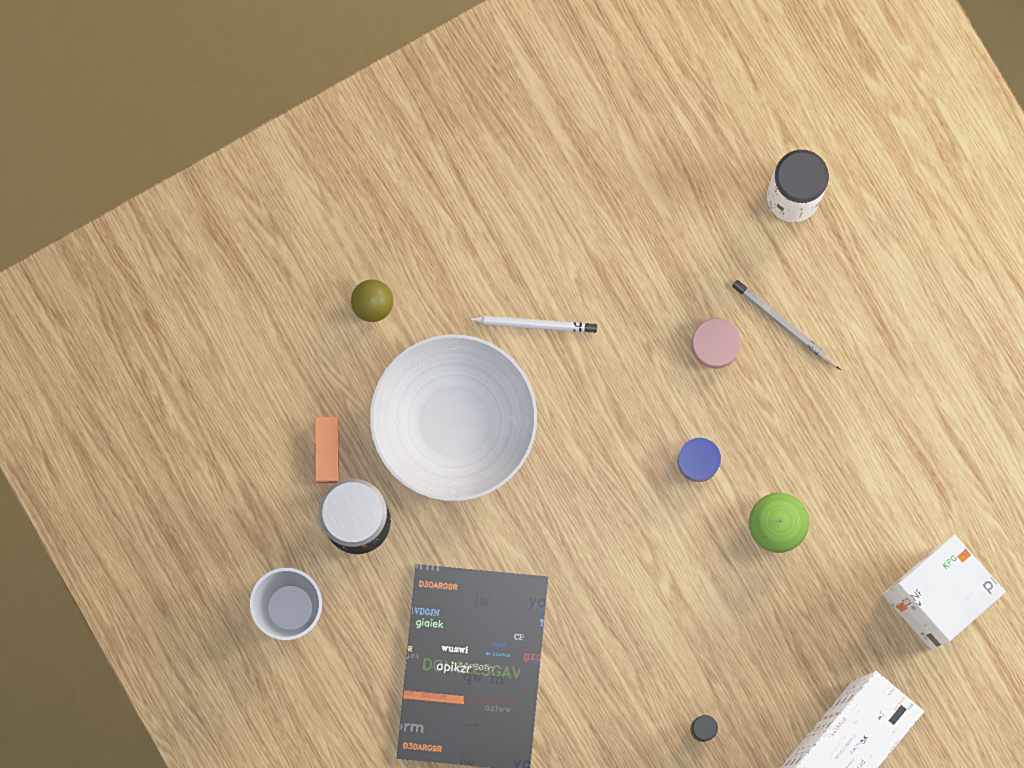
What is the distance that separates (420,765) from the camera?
398.4 centimetres

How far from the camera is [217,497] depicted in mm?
4014

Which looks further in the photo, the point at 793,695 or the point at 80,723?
the point at 80,723

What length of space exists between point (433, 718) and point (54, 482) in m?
0.446

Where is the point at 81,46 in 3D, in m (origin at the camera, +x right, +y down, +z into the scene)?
(-0.531, -0.417, 4.972)

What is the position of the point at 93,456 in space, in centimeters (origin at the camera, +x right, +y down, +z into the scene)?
(-41.8, 7.2, 401.8)

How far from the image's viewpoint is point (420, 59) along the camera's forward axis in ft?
13.323

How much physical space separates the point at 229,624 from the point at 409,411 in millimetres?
277

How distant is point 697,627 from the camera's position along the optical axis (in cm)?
399.7

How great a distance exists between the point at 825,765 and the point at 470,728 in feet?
1.401

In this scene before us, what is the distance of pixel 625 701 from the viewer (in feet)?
13.090

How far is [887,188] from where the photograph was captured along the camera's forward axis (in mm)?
4044

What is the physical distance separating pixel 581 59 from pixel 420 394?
376mm

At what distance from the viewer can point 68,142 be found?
16.269 ft

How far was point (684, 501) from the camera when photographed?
401.1 cm

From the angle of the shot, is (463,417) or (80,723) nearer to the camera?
(463,417)
